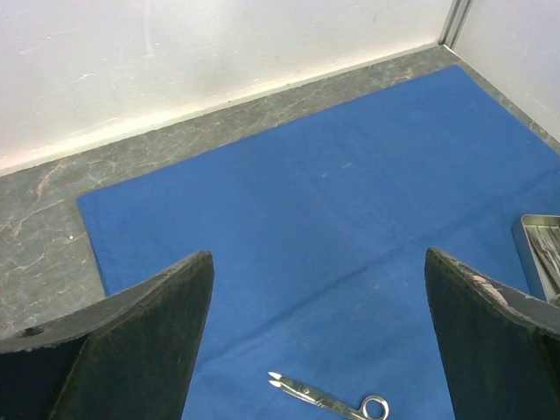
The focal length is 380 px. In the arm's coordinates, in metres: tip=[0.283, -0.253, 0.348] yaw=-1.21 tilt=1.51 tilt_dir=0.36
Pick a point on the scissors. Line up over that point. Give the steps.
Scissors: pixel (302, 391)
Going straight down, the gripper lands at: (297, 403)
Error right in the picture ≈ 0.005 m
Error up in the picture ≈ 0.011 m
Picture right, in the arm's axes = (cos(yaw), sin(yaw)) = (cos(-1.21), sin(-1.21)) = (0.353, -0.936)
Picture up, in the arm's axes = (-sin(yaw), cos(yaw)) = (0.936, 0.353)
Move = error right × picture right + error up × picture up = 0.005 × (0.353, -0.936) + 0.011 × (0.936, 0.353) = (0.012, -0.001) m
Target = tip + move = (0.283, -0.253) + (0.012, -0.001) = (0.295, -0.254) m
Distance to move = √(0.012² + (-0.001)²) = 0.012 m
Lined up to begin with (within 0.02 m)? 0.012 < 0.02, so yes
